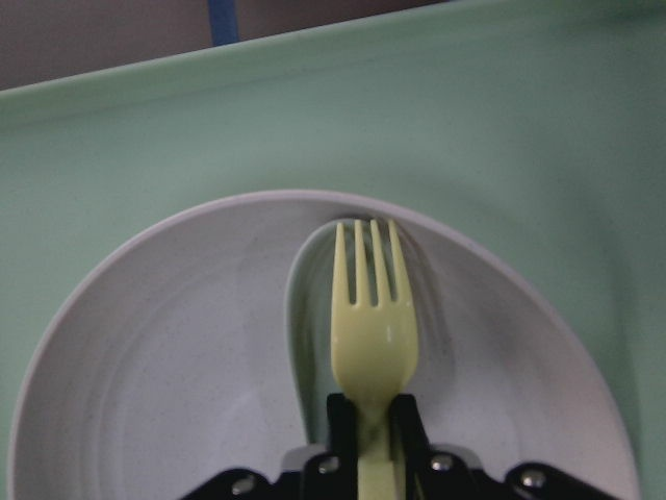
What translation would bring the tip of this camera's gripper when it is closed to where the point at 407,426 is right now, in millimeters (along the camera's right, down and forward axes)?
(8, -9, -25)

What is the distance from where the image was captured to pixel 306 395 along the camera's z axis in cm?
17.0

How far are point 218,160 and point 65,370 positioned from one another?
9.0 cm

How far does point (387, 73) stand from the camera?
0.17m

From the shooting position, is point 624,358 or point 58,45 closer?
point 624,358

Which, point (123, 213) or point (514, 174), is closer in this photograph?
point (514, 174)

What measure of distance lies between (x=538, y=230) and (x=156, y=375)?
144mm

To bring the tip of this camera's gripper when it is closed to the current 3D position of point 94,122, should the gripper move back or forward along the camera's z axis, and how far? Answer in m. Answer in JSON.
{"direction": "forward", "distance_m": 0.024}

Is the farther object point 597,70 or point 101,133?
point 101,133

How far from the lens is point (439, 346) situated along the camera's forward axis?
164 millimetres

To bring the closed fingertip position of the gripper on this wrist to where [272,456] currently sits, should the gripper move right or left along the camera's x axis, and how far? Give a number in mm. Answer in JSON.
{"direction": "left", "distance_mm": 35}

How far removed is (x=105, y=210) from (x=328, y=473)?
0.436 feet

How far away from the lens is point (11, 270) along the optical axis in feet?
0.63

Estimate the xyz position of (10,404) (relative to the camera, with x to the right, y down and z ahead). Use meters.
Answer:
(-0.132, 0.062, 0.196)

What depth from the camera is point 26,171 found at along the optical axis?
190 millimetres

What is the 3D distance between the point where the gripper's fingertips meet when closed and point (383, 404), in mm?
16

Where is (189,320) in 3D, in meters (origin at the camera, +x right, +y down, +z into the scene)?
(-0.052, 0.025, 0.173)

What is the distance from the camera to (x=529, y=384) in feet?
0.51

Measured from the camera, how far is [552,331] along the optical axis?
0.457ft

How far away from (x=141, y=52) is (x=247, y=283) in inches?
3.84

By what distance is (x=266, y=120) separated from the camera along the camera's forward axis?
175 millimetres

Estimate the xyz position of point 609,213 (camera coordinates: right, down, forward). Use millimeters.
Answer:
(91, -13, 160)

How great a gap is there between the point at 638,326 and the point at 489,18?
0.375 ft

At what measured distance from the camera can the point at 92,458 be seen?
6.91 inches

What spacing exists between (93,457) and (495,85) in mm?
194
